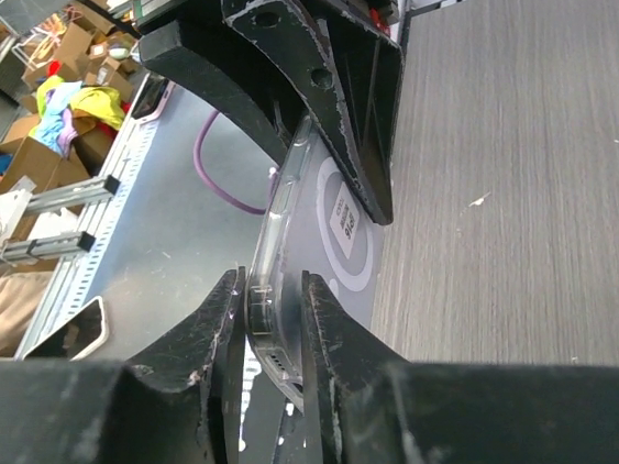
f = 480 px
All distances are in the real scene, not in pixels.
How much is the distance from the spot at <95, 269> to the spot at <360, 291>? 0.658 m
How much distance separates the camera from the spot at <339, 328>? 0.095 m
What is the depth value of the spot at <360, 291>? 0.198 m
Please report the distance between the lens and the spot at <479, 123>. 0.523 m
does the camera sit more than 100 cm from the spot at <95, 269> nope
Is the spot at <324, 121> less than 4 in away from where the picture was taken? nope
